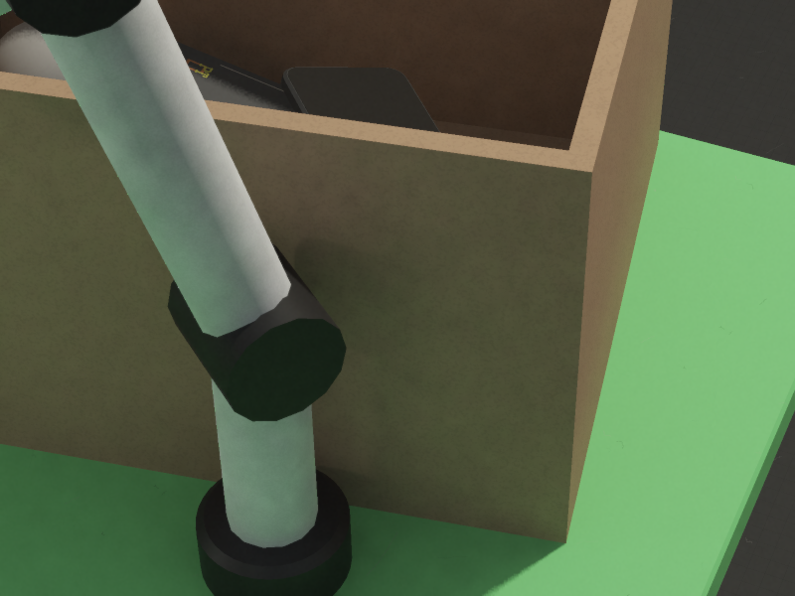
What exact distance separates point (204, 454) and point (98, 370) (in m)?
0.065

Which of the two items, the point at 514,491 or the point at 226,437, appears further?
the point at 514,491

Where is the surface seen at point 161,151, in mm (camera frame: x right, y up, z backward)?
(-82, 51, -678)

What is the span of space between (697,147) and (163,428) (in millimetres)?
370

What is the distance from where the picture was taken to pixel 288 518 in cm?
83.9

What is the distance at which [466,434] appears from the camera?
33.84 inches

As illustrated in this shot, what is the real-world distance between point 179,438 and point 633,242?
0.897 ft

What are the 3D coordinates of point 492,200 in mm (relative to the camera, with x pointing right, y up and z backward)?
(37, 38, -764)

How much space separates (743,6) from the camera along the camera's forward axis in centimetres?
283.5

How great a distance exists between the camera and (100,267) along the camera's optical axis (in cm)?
84.3

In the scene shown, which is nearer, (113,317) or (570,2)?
(113,317)

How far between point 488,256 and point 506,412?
0.293ft

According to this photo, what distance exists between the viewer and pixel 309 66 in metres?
1.114

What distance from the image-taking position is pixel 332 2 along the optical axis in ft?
3.541

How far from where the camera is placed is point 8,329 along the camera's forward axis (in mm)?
885

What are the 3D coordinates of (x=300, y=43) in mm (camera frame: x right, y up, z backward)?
(-55, 144, -1104)

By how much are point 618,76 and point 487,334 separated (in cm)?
11.9

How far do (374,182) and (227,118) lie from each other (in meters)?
0.063

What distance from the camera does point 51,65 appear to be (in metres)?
1.066

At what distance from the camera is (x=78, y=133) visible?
0.793 meters

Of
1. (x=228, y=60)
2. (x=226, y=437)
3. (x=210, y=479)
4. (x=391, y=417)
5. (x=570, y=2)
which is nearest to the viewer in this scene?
(x=226, y=437)

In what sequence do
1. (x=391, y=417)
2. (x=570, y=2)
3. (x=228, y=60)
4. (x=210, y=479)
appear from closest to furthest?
(x=391, y=417) → (x=210, y=479) → (x=570, y=2) → (x=228, y=60)

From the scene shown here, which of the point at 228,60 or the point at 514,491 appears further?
the point at 228,60
